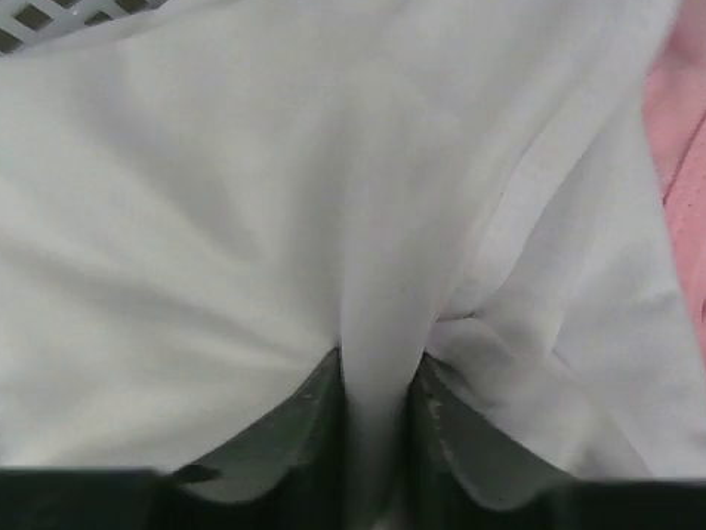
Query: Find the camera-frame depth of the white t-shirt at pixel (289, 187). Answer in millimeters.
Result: 138 mm
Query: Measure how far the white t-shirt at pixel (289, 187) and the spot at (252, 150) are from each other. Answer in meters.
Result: 0.013 m
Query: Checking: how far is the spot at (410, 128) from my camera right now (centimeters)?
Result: 13.2 cm
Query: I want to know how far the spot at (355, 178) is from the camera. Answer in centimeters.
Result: 13.3 cm
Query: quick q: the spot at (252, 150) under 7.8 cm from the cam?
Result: no
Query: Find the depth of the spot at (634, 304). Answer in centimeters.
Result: 12.8 cm
